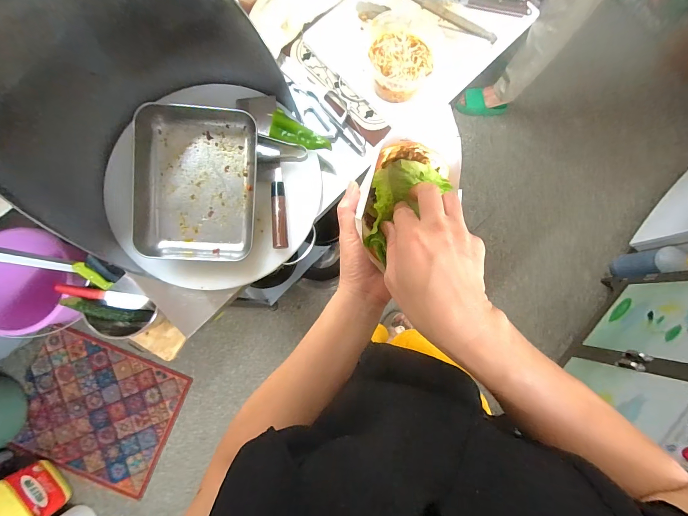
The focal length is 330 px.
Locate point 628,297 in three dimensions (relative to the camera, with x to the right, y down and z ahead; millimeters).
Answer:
(1073, 150, 1230)

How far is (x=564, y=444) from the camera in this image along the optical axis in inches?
9.14

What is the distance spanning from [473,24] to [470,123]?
3.098 ft

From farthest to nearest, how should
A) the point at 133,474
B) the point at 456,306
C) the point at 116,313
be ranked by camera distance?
the point at 133,474
the point at 116,313
the point at 456,306

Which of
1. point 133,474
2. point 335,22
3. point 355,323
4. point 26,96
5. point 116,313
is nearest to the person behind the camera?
point 355,323

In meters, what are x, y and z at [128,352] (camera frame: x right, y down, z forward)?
(-0.850, 0.373, 1.287)

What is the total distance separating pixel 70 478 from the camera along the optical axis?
4.047ft

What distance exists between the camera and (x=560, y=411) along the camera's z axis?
0.242 m

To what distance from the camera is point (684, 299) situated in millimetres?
1049

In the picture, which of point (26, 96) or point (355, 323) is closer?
point (355, 323)

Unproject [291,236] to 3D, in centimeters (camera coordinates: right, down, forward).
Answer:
(-9.6, -4.0, 59.7)

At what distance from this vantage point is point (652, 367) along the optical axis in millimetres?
957

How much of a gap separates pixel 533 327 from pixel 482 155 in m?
0.816

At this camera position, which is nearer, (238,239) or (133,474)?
(238,239)

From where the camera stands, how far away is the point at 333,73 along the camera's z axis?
661 millimetres

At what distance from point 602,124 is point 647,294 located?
850 millimetres

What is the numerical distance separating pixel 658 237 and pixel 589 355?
59.8 cm

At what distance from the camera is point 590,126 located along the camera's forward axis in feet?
5.052

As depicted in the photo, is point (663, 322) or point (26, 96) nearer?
point (26, 96)

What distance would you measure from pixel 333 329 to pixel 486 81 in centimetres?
153.4

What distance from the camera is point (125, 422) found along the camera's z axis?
125.8 cm

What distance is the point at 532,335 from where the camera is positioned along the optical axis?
1409 mm

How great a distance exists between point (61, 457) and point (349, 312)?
1568 mm
